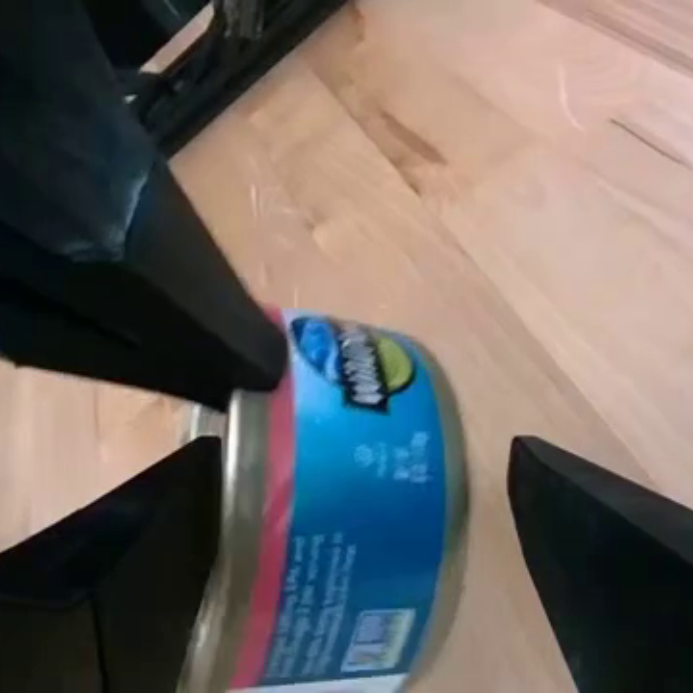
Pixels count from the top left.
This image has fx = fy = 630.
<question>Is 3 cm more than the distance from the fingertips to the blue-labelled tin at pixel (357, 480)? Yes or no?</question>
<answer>Yes</answer>
